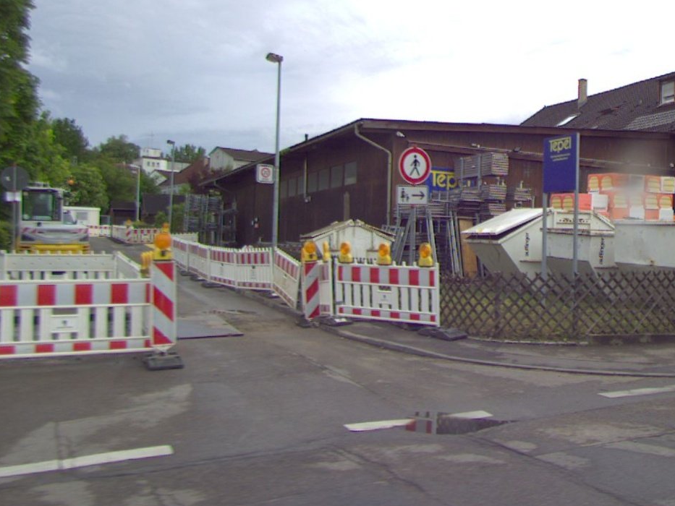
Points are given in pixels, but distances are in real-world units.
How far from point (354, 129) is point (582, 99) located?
2466 cm

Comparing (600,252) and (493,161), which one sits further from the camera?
(493,161)

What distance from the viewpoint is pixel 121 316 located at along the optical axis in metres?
15.0

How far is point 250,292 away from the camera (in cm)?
1760

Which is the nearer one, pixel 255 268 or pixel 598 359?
pixel 598 359

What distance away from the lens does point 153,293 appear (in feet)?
31.7

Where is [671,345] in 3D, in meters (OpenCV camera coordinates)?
(4.99, 1.34, 10.00)

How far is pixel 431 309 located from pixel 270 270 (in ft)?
20.8

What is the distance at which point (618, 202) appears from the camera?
1966 centimetres

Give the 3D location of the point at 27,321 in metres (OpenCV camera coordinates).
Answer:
(-5.61, 1.21, 14.67)

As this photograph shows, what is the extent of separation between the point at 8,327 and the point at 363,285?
6.39 meters

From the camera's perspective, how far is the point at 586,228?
14.0 metres

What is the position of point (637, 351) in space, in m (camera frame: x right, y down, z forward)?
(4.23, 1.35, 9.54)

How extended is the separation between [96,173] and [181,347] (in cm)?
7681

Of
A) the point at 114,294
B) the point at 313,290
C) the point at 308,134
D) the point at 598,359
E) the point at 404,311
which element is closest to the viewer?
the point at 598,359

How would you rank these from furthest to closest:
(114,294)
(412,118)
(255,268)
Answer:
1. (412,118)
2. (255,268)
3. (114,294)

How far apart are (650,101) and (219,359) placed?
29.6 metres

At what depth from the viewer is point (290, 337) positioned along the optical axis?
1153 centimetres

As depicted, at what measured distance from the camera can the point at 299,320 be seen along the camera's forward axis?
13615 mm

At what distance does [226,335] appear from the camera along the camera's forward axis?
38.2 feet

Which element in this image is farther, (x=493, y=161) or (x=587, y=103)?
(x=587, y=103)

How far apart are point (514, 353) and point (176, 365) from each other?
14.3 ft

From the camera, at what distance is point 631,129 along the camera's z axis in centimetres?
2755
